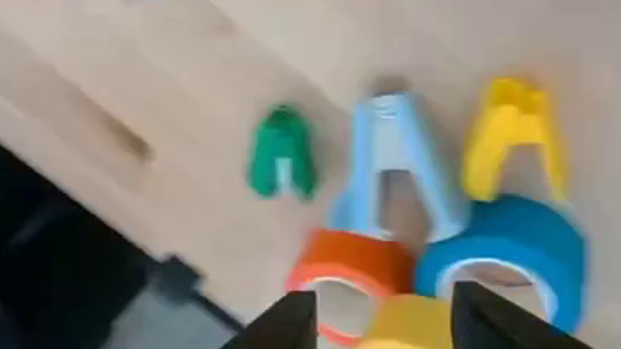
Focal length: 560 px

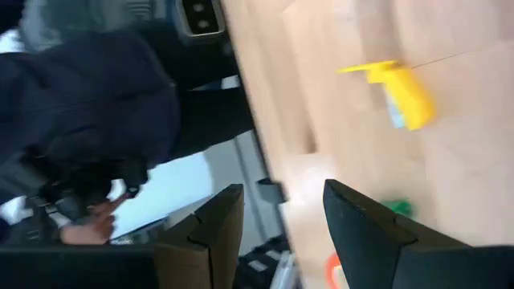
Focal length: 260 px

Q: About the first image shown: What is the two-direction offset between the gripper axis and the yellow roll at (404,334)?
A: Move 0.7 inches to the right and 2.5 inches down to align with the yellow roll at (404,334).
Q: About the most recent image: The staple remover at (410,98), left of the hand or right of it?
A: That's right.
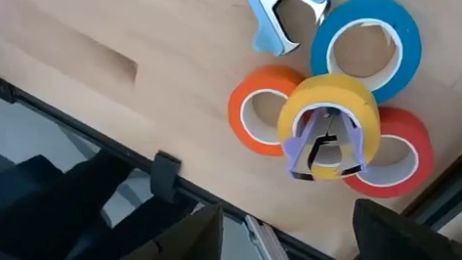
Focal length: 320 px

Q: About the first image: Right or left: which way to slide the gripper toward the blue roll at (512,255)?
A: Right, I think.
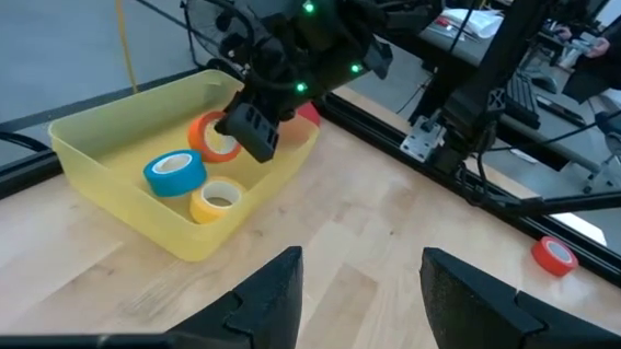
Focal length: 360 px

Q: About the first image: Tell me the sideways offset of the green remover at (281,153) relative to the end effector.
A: Should be 1.1 inches to the left.
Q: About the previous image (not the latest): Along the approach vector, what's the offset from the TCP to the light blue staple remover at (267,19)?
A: 4.4 inches forward.
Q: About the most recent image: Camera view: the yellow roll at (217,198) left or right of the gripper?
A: The answer is left.
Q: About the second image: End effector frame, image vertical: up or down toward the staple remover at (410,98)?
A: That's a move up.
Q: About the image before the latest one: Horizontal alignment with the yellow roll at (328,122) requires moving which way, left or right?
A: Pretty sure it's right.
